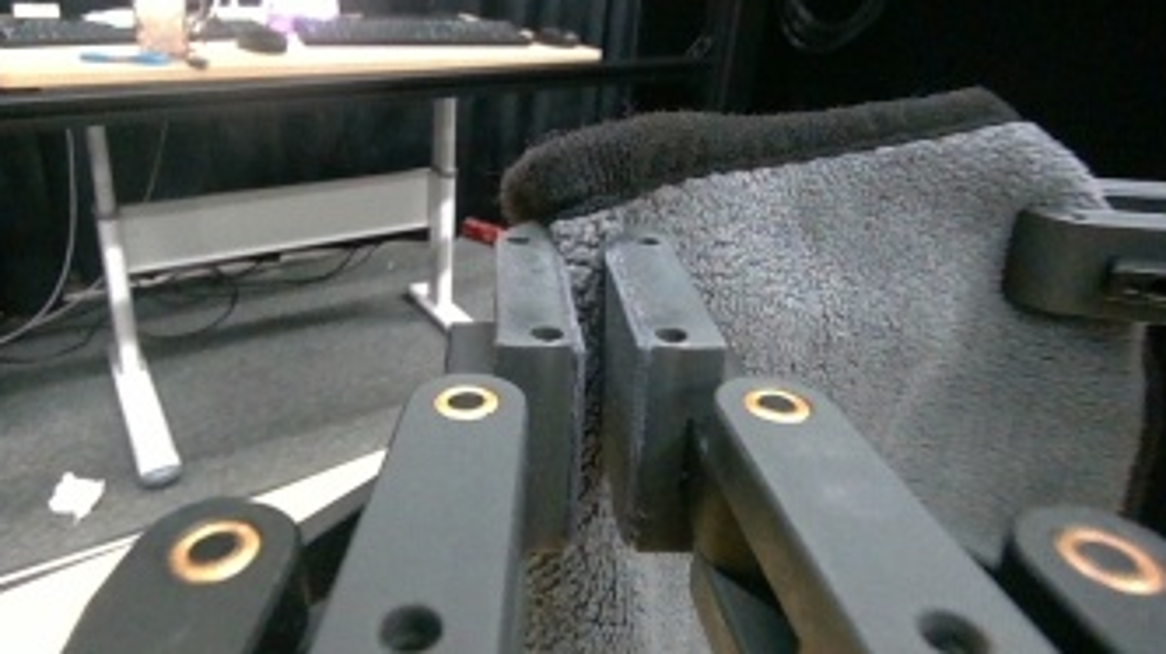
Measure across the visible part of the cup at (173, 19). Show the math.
True size ≈ 8.2 cm
Opposite edges: (138, 19), (197, 19)
Size in the image = 197 − 138 = 59 px
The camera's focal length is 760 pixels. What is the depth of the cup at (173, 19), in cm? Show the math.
Depth = focal length × true size ÷ size in the image = 760 × 8.2 ÷ 59 = 105.6 cm
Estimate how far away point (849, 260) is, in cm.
15.8
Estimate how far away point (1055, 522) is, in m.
0.056
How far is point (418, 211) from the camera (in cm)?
187.1
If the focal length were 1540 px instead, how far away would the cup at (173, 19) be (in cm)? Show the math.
Depth = focal length × true size ÷ size in the image = 1540 × 8.2 ÷ 59 = 214.0 cm
